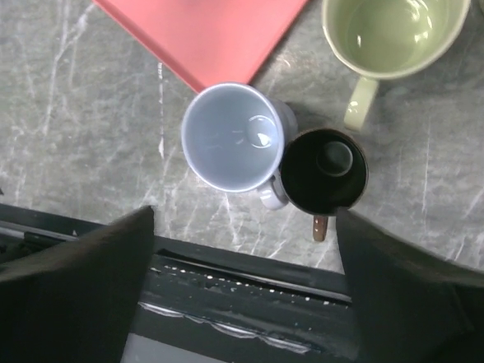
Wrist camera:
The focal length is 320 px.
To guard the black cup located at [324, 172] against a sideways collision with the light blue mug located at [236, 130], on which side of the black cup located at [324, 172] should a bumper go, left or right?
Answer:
left
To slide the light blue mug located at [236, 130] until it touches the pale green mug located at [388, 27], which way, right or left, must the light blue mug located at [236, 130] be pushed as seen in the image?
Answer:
right
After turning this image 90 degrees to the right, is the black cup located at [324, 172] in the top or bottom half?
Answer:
bottom
